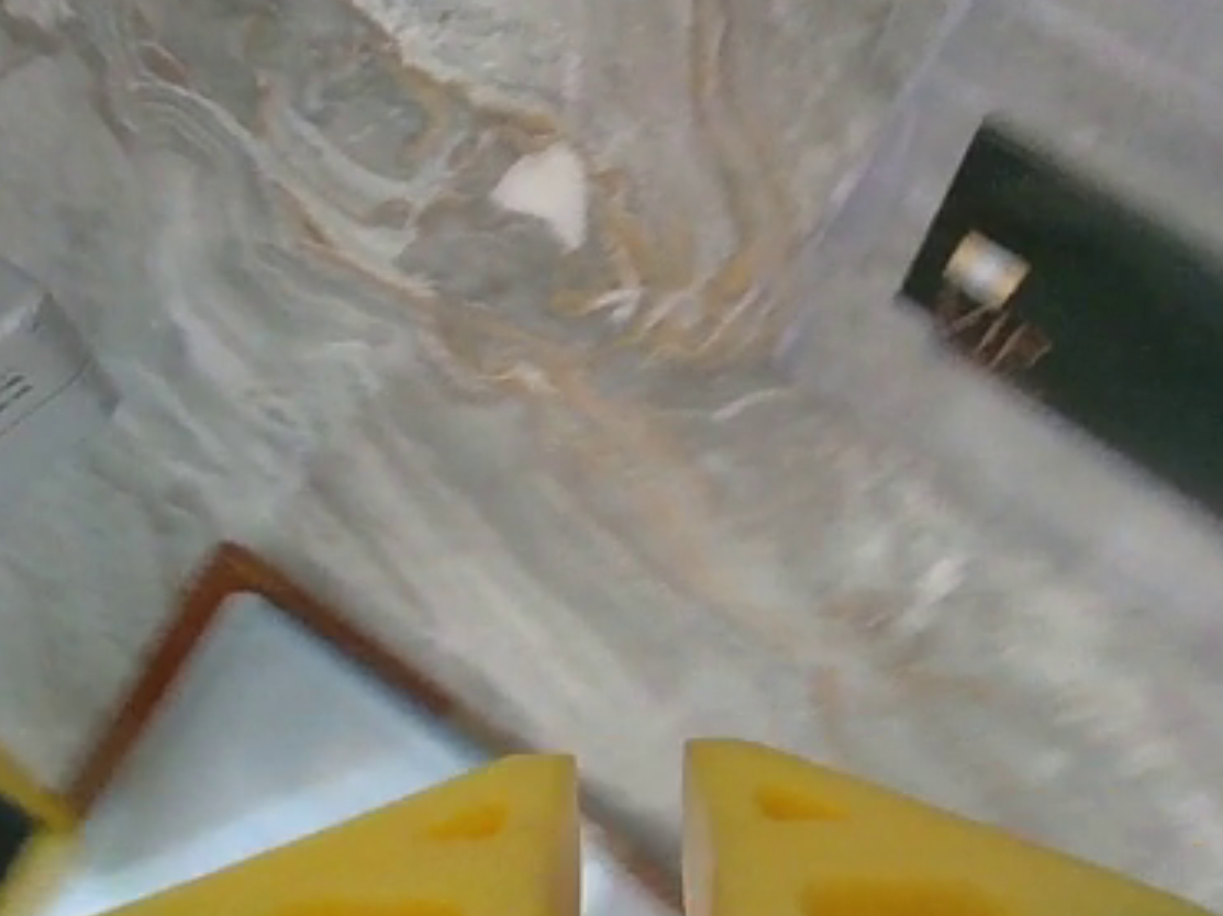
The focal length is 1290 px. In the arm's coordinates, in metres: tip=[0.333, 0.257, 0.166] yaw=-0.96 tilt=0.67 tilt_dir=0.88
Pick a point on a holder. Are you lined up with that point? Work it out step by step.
Holder: at (268, 716)
Spot straight below the gripper: (798, 669)
Offset right in the picture ≈ -0.106 m
Offset up in the picture ≈ -0.009 m
Picture right, in the arm's axes = (cos(yaw), sin(yaw)) = (cos(-0.96), sin(-0.96)) = (0.574, -0.819)
Picture up, in the arm's axes = (-sin(yaw), cos(yaw)) = (0.819, 0.574)
Move = offset right * picture right + offset up * picture up = -0.106 * (0.574, -0.819) + (-0.009) * (0.819, 0.574) = (-0.068, 0.082) m
Goal = tip + move = (0.333, 0.257) + (-0.068, 0.082) = (0.265, 0.339) m
Length of the move = sqrt((-0.068)^2 + 0.082^2) = 0.107 m
Lined up (within 0.02 m)? 0.107 >= 0.02, so no
